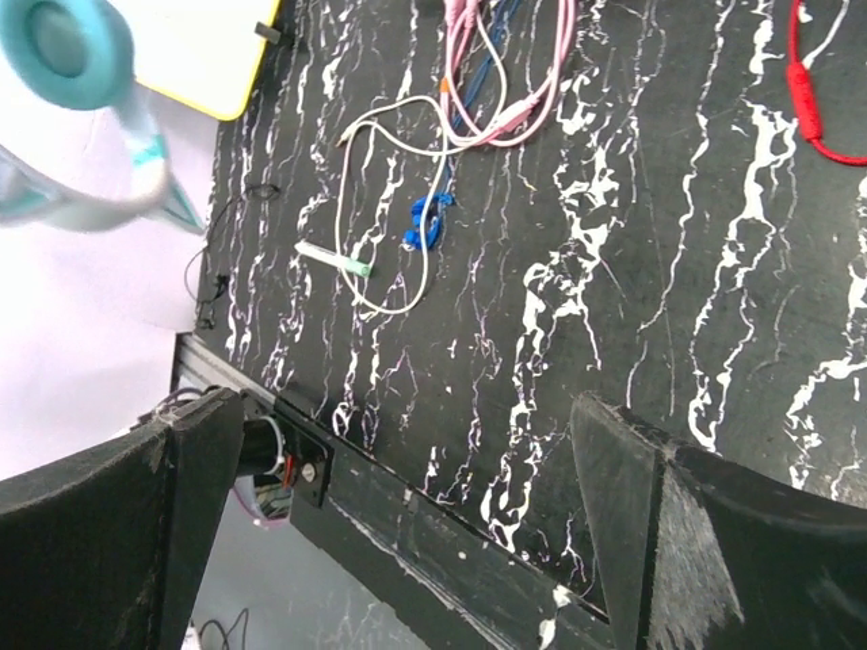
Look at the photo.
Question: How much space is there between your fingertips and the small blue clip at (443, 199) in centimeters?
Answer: 36.7cm.

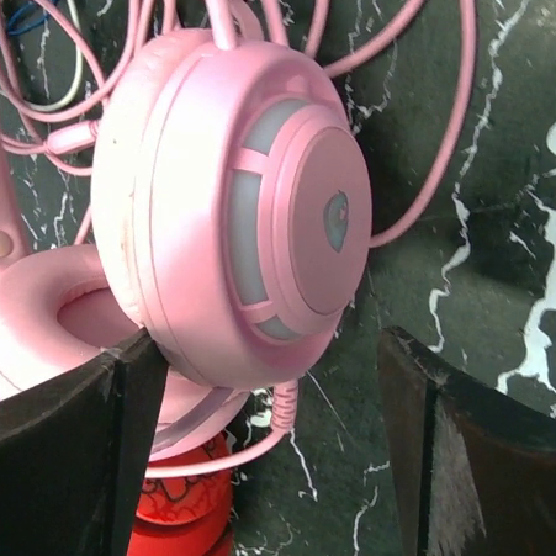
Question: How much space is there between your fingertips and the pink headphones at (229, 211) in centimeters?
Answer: 4.4cm.

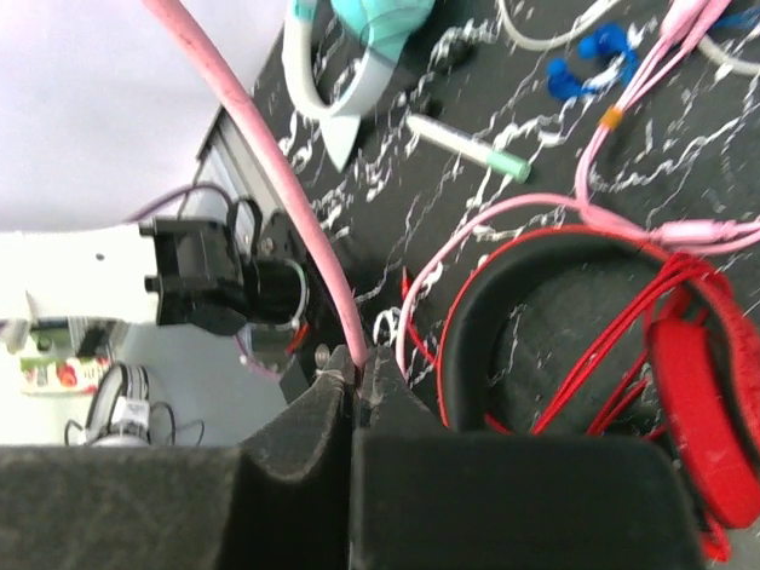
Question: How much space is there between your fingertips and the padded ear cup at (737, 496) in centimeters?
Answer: 15.0cm.

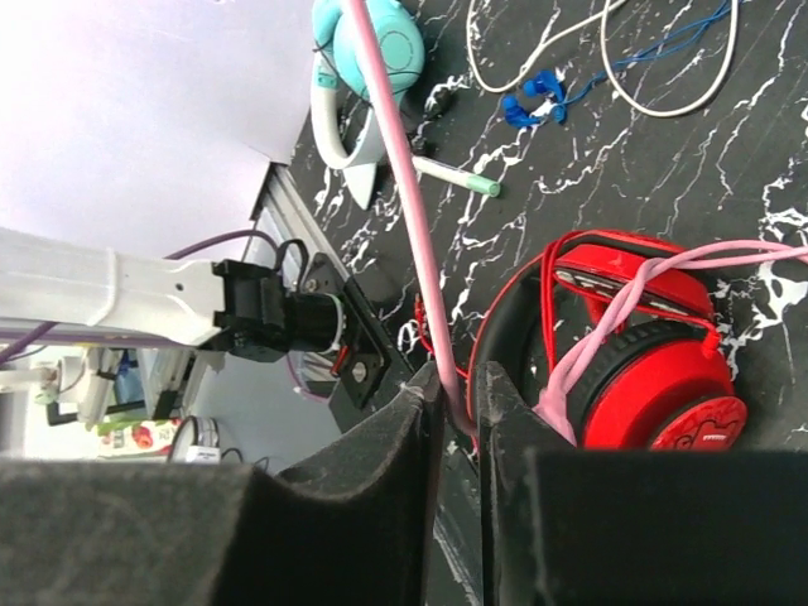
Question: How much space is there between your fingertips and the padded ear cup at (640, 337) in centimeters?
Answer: 13.7cm.

